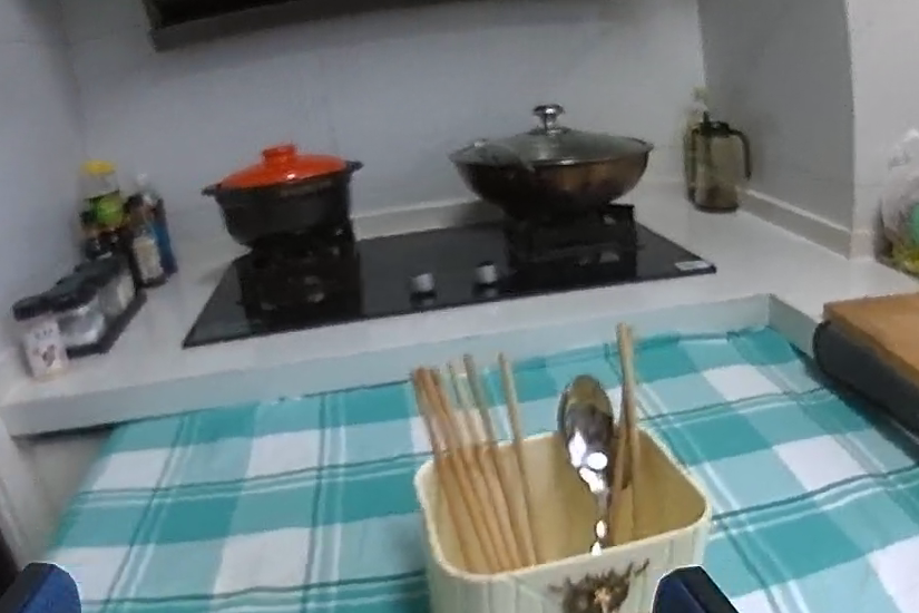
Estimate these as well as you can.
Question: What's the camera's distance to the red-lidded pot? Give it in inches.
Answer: around 37.7 inches

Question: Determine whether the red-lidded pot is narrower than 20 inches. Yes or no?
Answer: yes

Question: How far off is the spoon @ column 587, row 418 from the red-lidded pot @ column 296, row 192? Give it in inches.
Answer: around 25.5 inches

